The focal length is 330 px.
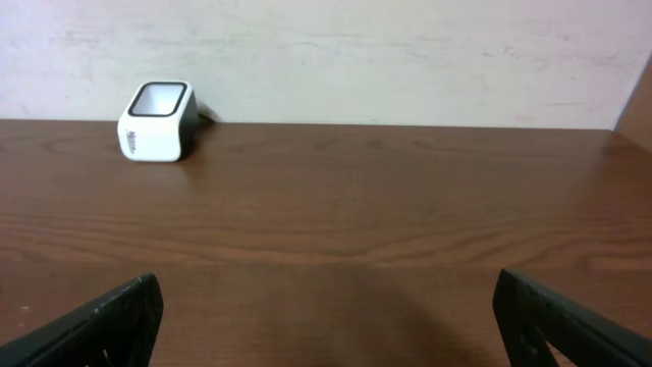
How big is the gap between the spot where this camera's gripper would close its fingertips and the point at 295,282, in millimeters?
216

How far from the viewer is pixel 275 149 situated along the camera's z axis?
1.704 ft

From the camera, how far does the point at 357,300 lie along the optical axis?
0.287 m

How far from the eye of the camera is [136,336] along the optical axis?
0.267 ft

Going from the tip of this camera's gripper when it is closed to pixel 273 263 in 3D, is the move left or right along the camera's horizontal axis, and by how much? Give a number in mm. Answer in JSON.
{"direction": "left", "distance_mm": 48}

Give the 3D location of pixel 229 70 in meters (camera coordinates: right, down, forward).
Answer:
(-0.158, -0.189, 0.560)

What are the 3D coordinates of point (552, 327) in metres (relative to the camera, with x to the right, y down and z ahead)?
(0.051, 0.032, 0.072)

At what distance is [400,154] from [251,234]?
268mm

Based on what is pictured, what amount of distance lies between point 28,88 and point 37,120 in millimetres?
60

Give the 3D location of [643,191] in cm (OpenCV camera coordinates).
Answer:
(42.1, 1.2, 43.0)

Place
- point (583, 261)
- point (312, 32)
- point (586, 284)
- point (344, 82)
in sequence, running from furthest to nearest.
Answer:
point (344, 82) > point (312, 32) > point (583, 261) > point (586, 284)

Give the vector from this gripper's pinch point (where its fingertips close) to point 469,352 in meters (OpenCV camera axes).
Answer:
(0.111, 0.094, 0.153)

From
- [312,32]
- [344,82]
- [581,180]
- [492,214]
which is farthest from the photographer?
[344,82]

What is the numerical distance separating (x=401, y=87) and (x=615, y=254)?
37.0cm

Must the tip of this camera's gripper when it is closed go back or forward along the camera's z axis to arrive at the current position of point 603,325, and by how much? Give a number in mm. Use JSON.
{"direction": "back", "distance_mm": 31}

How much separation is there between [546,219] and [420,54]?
0.314 metres

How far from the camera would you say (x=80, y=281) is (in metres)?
0.301

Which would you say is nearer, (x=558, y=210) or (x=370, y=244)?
(x=370, y=244)

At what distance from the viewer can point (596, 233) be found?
1.177 ft

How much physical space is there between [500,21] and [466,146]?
19.8cm

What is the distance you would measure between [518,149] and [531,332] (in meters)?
0.520

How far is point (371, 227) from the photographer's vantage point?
1.200ft

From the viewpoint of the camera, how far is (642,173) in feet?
1.534

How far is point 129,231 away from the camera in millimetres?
358

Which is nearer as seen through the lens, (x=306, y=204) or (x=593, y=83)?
(x=306, y=204)

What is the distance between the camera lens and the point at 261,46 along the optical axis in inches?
21.16
